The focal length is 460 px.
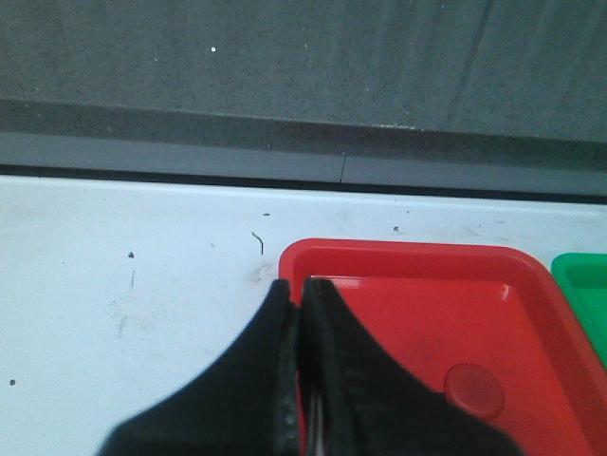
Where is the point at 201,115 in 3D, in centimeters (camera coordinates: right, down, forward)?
(-10.8, -9.6, 48.9)

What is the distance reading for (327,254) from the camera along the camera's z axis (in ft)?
1.47

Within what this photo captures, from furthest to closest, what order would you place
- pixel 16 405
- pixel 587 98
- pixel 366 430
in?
pixel 587 98 → pixel 16 405 → pixel 366 430

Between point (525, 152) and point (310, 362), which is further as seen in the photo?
point (525, 152)

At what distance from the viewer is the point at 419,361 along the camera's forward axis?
397 mm

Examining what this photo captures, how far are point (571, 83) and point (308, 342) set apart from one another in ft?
2.23

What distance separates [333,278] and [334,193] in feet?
0.46

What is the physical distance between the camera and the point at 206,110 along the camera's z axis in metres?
0.49

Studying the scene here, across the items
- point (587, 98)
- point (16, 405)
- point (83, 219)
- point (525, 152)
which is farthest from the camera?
point (587, 98)

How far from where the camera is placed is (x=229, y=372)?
0.247ft

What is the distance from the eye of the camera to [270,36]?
663 mm

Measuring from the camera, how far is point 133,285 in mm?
430

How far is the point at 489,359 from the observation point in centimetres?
40.6

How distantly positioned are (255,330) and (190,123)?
1.426 feet

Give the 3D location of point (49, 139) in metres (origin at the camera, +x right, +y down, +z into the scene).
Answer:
(-0.275, -0.073, 0.507)

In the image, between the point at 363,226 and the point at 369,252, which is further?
the point at 363,226

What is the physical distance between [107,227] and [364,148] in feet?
0.95

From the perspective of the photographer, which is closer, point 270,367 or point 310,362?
point 270,367

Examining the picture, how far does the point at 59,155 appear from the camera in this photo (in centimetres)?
52.4

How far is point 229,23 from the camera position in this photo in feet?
2.24

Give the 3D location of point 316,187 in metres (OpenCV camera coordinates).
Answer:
(0.015, -0.024, 0.571)

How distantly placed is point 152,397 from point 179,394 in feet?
1.05
